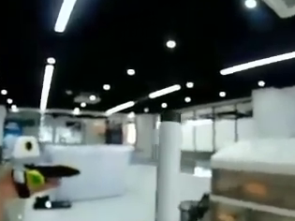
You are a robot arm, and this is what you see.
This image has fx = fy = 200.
Report the depth value at the dark pen cup near (192,212). about 0.42 metres
What's the z-distance of pixel (149,126) from the camera? about 5.59 metres
In terms of depth, which comes first from the camera: the white pen near (168,186) or pixel (162,36)? the white pen near (168,186)
Measure the straight-line distance from the dark pen cup near (192,212) to the white pen near (168,186). about 0.38 metres
Depth ordering question: pixel (245,89) in front of pixel (261,178) relative to the camera? no
